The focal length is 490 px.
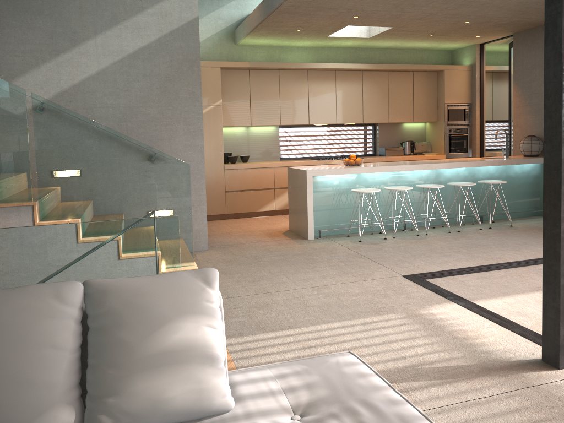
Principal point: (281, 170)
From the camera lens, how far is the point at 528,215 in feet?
24.5

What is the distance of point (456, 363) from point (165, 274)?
1927 mm

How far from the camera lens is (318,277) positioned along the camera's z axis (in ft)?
15.1

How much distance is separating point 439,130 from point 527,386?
721 cm

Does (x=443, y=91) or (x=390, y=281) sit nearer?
(x=390, y=281)

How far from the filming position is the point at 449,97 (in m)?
9.11

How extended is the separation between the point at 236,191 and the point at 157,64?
3.00 metres

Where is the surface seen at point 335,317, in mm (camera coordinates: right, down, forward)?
(391, 1080, 3578)

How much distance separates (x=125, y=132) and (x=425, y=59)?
641cm

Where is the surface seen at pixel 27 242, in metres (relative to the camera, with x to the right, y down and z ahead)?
(-1.12, 0.32, 2.14)

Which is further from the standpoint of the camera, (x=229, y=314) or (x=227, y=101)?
(x=227, y=101)

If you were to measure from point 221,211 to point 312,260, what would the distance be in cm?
303

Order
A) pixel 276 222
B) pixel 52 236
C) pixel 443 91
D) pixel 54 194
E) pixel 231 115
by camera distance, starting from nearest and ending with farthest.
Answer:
pixel 52 236, pixel 54 194, pixel 276 222, pixel 231 115, pixel 443 91

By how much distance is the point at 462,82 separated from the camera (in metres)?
9.17

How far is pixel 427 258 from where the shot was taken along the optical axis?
517 cm

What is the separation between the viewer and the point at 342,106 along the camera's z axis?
28.6ft

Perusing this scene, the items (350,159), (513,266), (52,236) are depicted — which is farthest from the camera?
(350,159)

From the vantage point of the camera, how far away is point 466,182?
710 centimetres

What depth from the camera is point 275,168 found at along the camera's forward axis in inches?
322

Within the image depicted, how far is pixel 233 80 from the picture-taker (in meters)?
8.12

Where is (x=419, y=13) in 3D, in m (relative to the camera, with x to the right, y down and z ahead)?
(1.88, -2.14, 6.62)

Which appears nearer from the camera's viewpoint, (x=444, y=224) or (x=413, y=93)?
(x=444, y=224)

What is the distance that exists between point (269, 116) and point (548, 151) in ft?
19.5
